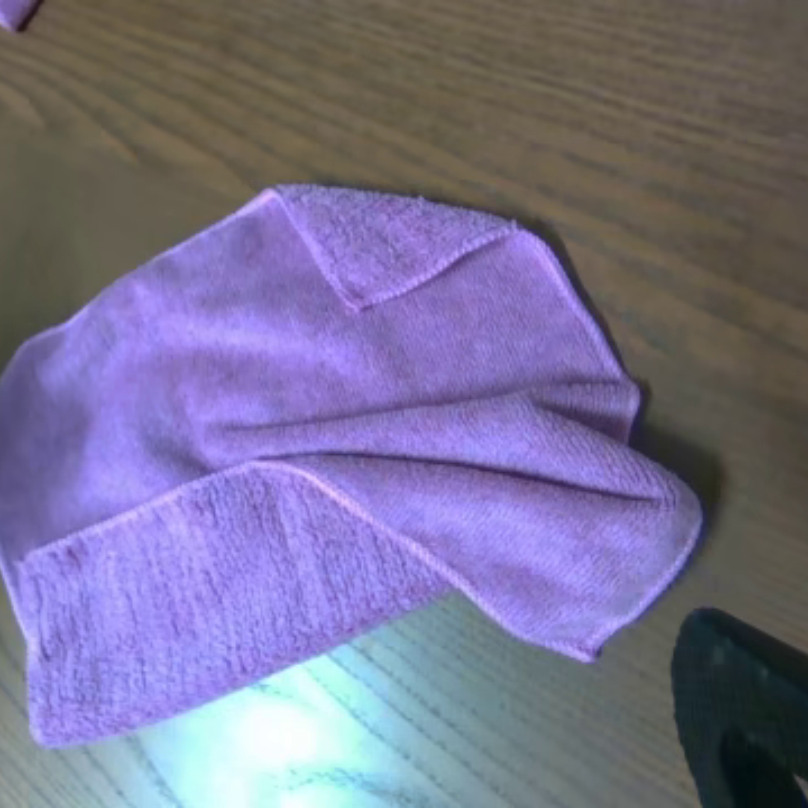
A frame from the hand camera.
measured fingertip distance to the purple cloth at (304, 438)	216 millimeters.
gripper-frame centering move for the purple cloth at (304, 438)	Left: 4 millimeters / down: 72 millimeters.
